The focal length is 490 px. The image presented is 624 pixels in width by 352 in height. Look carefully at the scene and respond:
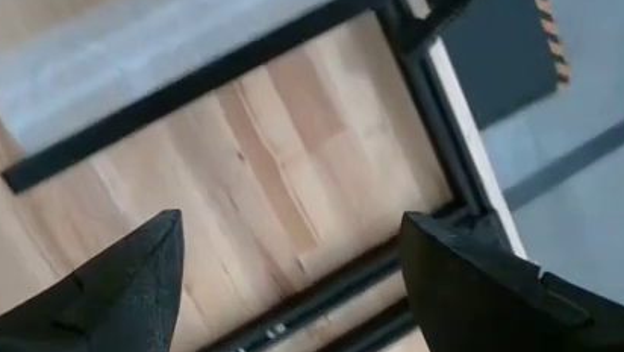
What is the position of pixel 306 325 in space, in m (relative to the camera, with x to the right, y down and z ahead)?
(-0.005, 0.116, 0.393)

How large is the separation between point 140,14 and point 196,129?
0.164m

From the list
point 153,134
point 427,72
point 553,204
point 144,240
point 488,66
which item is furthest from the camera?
point 553,204

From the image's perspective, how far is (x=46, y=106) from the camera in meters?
0.193

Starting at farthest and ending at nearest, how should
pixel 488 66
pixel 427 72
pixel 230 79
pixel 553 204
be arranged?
pixel 553 204
pixel 488 66
pixel 427 72
pixel 230 79

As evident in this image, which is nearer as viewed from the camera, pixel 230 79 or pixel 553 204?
pixel 230 79

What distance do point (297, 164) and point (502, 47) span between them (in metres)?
1.212

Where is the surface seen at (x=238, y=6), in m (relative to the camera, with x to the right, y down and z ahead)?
(-0.032, -0.074, 0.210)

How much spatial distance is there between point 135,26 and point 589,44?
161.9 cm

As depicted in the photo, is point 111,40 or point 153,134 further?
point 153,134

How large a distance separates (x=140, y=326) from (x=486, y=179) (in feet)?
1.287

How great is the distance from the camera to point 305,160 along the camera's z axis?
0.388 meters

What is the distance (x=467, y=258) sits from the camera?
3.30 inches

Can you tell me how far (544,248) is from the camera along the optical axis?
1.583 m

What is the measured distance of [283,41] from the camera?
188 millimetres

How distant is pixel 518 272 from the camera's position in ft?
0.261

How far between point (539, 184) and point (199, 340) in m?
1.381

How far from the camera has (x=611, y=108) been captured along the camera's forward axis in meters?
1.574

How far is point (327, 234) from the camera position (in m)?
0.406

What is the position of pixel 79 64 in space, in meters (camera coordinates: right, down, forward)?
(-0.098, -0.047, 0.194)

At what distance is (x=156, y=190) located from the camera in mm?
357

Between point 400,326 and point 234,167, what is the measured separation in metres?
0.191
